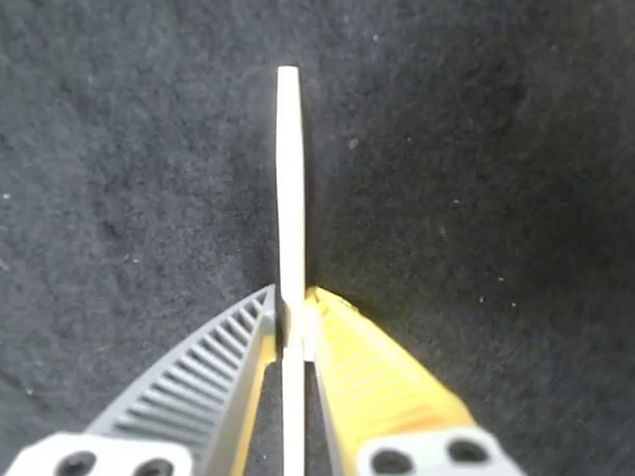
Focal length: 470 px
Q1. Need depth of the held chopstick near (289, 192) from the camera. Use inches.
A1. 3.8

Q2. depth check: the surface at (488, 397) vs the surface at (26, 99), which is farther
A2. surface at (488, 397)

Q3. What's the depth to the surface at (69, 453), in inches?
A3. 2.8

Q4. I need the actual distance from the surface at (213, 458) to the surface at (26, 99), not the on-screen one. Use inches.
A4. 2.9

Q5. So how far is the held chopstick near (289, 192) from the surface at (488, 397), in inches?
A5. 2.7

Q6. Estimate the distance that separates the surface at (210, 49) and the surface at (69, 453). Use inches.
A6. 2.8

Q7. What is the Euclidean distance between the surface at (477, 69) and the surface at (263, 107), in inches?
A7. 1.6

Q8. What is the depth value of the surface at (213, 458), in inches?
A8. 3.0

